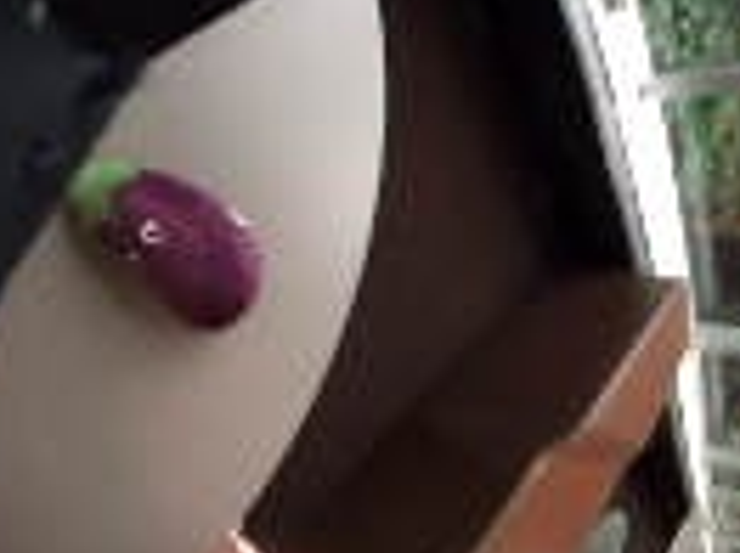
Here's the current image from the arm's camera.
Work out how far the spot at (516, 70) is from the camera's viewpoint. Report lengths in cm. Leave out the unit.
108.4
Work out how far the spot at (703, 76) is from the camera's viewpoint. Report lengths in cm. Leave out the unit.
97.2
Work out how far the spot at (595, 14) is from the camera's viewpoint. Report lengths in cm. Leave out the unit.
90.5
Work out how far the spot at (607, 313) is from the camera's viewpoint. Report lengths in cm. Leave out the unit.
98.6
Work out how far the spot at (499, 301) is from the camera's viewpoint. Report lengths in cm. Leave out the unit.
117.5
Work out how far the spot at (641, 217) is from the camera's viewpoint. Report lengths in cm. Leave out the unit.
109.8
